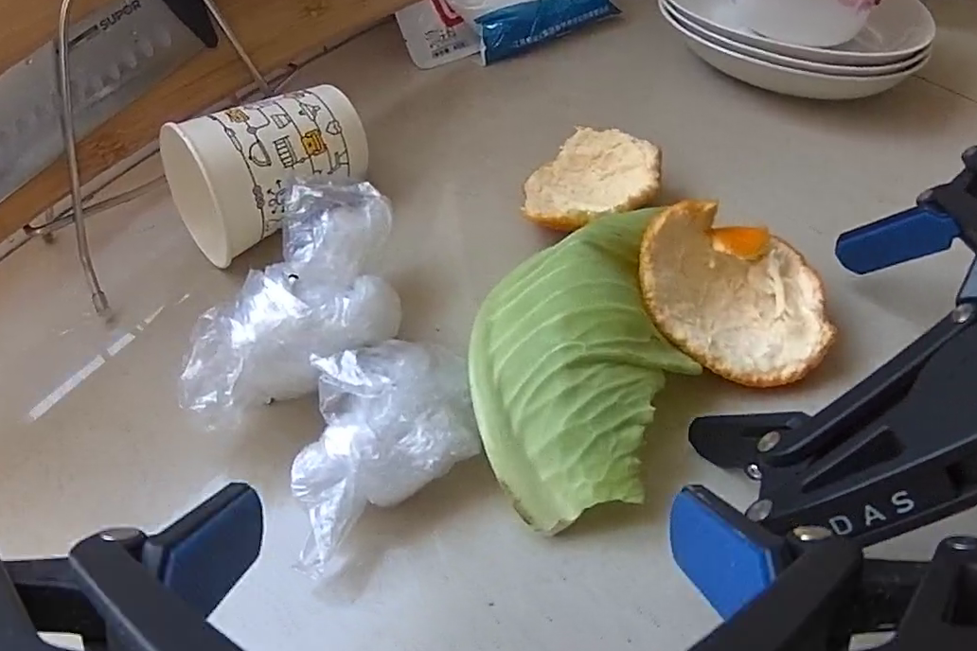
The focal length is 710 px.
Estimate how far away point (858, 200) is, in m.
0.300
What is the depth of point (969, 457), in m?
0.121
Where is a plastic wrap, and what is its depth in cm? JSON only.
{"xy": [399, 414], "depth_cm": 21.4}
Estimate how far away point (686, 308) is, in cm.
23.8
